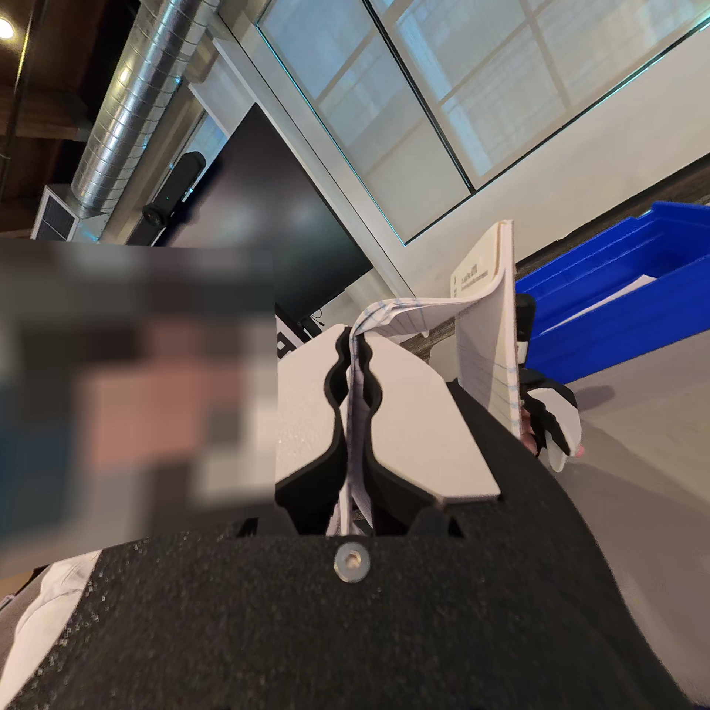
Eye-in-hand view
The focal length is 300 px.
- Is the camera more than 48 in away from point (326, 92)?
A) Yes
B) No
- A
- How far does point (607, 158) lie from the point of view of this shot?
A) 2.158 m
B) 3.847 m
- A
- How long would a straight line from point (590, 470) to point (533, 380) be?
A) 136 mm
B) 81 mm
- A
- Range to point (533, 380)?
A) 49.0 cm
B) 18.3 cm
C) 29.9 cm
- C
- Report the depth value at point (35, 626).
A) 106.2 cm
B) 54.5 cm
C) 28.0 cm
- C
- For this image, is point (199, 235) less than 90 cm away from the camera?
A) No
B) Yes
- A
